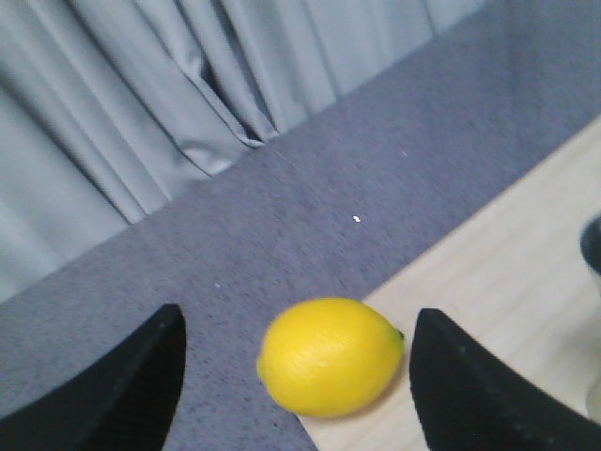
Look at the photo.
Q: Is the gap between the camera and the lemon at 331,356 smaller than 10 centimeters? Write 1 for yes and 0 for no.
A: 0
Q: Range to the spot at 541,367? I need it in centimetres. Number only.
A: 27.1
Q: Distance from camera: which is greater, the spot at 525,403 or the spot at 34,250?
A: spot at 34,250
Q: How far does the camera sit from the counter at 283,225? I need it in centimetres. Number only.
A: 49.1
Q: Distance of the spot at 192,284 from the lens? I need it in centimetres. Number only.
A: 46.7
